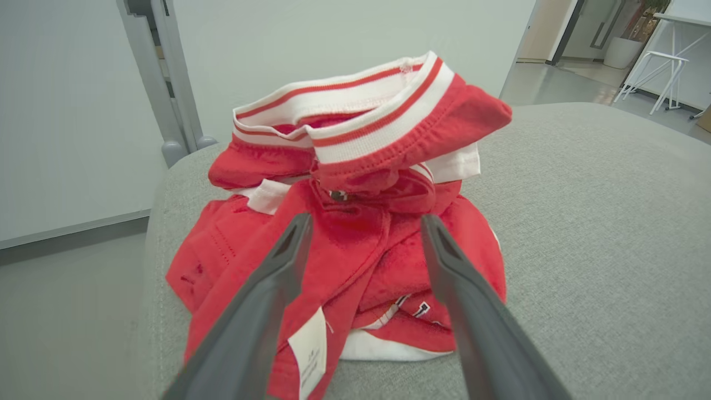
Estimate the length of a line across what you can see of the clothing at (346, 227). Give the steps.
Physical span ~ 16.2 cm
Edges: (313, 81), (376, 360)
Span in the image = sqrt((376 - 313)**2 + (360 - 81)**2) = 286 px
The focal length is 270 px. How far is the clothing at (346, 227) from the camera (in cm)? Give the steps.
Depth = focal length * physical span / span in the image = 270 * 16.2 / 286 = 15.3 cm
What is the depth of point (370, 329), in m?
0.166
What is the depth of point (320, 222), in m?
0.163
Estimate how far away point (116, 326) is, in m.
0.490
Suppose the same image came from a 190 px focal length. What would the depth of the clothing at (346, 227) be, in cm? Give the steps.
Depth = focal length * physical span / span in the image = 190 * 16.2 / 286 = 10.8 cm
